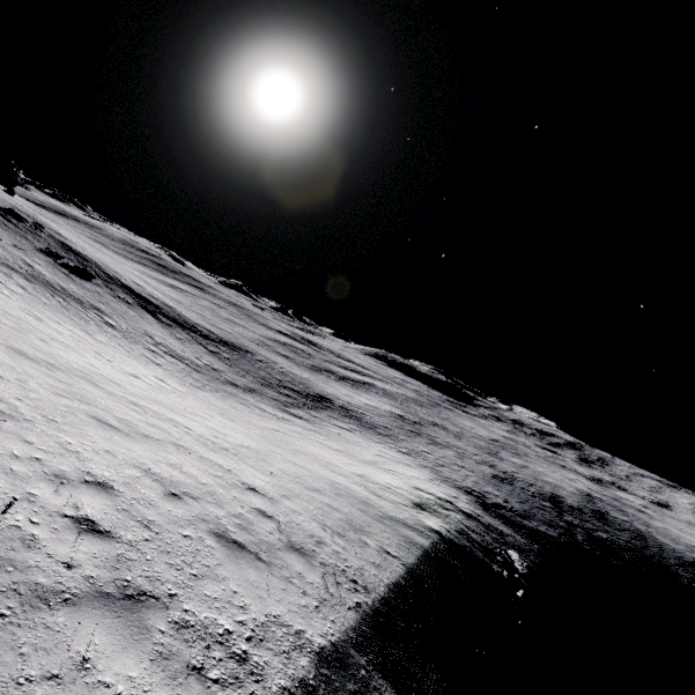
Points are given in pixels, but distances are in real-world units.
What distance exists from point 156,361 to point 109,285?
18.1m

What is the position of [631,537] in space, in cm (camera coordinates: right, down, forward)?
(3549, 2366, 4611)

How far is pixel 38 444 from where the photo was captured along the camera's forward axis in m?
5.69

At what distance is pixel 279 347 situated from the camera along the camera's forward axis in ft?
240

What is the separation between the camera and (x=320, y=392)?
4913 cm

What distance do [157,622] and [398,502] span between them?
16532mm

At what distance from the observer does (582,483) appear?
71.3 meters

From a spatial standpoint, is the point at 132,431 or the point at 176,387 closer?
the point at 132,431

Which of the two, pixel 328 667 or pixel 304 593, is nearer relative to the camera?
pixel 328 667

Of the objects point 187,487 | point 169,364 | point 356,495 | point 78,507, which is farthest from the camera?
point 169,364

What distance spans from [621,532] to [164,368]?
182 feet

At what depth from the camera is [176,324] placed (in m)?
42.3

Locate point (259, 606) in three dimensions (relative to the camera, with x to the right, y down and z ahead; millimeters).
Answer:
(-1225, 3614, 5272)

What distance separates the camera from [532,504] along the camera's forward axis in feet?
137

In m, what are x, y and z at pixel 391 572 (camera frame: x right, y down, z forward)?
(1.15, 5.87, 9.75)

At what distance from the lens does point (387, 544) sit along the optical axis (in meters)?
11.8

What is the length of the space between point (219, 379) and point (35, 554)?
29.3 meters

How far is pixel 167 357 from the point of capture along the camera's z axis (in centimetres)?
2917

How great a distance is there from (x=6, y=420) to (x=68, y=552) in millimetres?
3080

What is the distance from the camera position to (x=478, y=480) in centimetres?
4051

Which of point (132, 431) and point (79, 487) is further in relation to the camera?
point (132, 431)

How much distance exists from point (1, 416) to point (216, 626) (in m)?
4.67

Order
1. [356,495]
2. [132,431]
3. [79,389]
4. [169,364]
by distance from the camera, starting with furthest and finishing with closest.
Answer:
[169,364] → [356,495] → [79,389] → [132,431]
